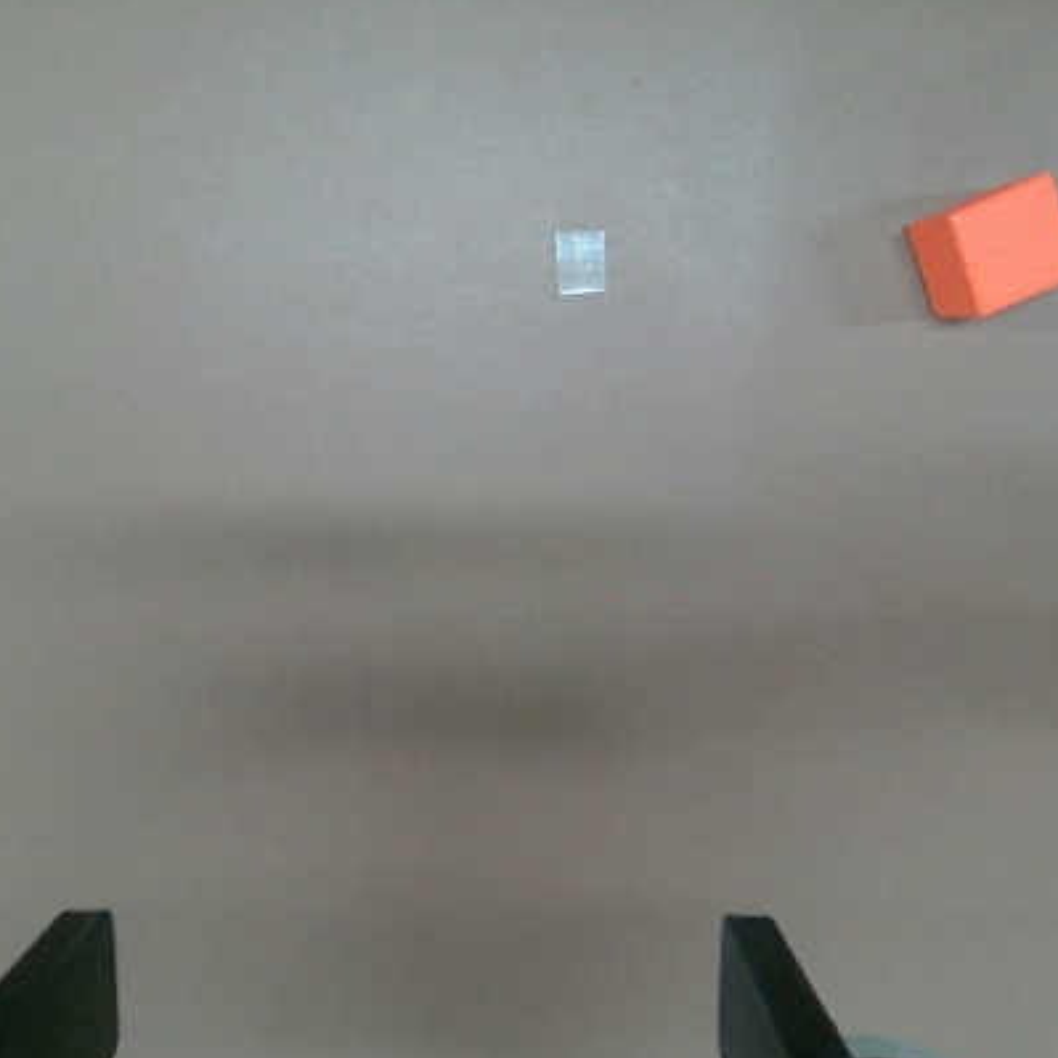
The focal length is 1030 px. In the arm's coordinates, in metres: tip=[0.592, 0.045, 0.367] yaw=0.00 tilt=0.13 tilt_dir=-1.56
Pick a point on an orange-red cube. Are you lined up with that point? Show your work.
Orange-red cube: at (998, 247)
Spot straight below the gripper: (463, 511)
Gap right in the image ≈ 0.248 m
Gap up in the image ≈ 0.124 m
Image right, in the arm's axes = (cos(yaw), sin(yaw)) = (cos(0.00), sin(0.00)) = (1.000, 0.000)
Image up, in the arm's axes = (-sin(yaw), cos(yaw)) = (0.000, 1.000)
Move = gap right × image right + gap up × image up = 0.248 × (1.000, 0.000) + 0.124 × (0.000, 1.000) = (0.248, 0.124) m
Target = tip + move = (0.592, 0.045) + (0.248, 0.124) = (0.840, 0.169) m
Length of the move = √(0.248² + 0.124²) = 0.277 m
Lined up (within 0.02 m)? 0.277 ≥ 0.02, so no
